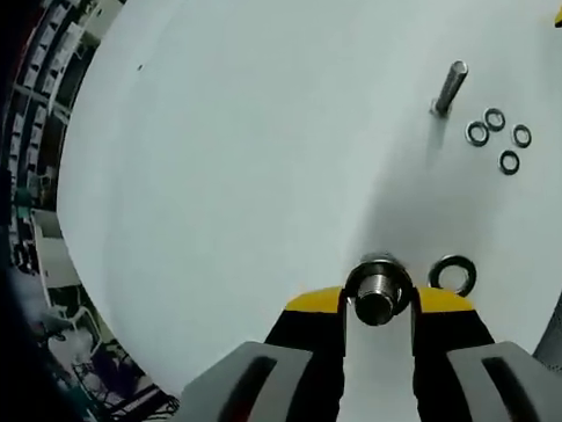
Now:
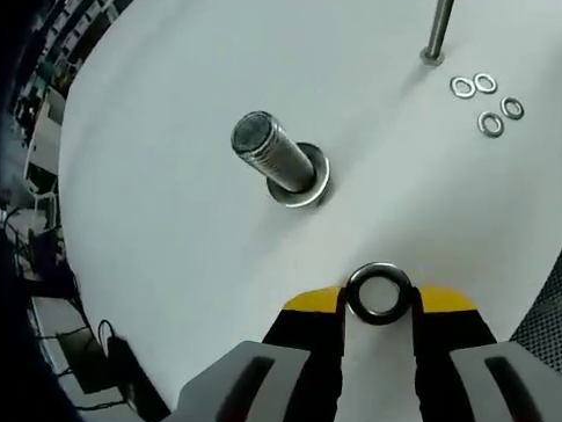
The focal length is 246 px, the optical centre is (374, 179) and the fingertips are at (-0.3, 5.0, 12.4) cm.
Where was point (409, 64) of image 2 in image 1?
[424, 124]
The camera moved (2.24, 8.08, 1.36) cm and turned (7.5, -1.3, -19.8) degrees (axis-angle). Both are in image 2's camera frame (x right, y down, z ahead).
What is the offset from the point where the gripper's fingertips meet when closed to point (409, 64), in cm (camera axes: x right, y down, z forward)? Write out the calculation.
Match in image 1: (424, 124)
Lens distortion: too large to triangulate
Estimated depth ≈ 16.3 cm
Right of the camera ≈ 2.5 cm
Down from the camera ≈ -8.4 cm
Offset = (right, down, depth) − fingertips = (2.5, -8.4, 16.3) − (-0.3, 5.0, 12.4) = (2.8, -13.4, 3.9) cm
Between the fingers? no
